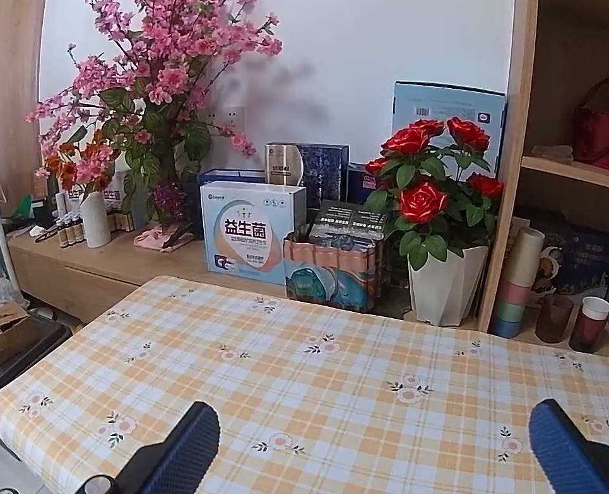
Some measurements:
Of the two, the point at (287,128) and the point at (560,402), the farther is the point at (287,128).
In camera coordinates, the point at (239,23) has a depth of one hundred six centimetres.
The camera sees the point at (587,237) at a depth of seventy-seven centimetres.
